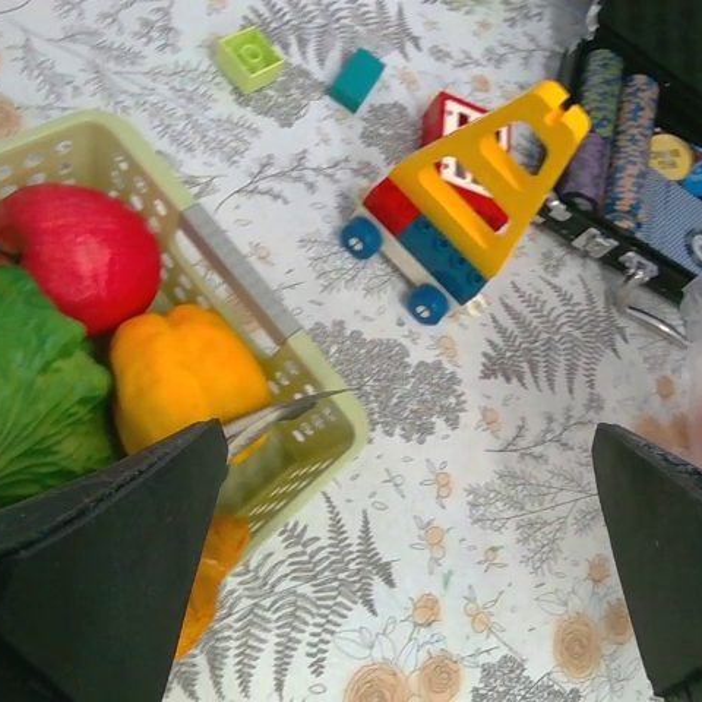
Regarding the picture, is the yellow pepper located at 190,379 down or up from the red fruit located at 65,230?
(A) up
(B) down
B
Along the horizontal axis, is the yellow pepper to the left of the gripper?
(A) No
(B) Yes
B
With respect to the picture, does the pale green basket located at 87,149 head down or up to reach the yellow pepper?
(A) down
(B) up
A
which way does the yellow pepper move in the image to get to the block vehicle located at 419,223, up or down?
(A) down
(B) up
B
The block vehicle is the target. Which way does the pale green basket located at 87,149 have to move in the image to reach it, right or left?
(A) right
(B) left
A
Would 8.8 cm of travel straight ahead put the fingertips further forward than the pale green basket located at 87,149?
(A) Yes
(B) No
B
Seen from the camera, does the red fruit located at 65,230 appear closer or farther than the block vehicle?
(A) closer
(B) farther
A
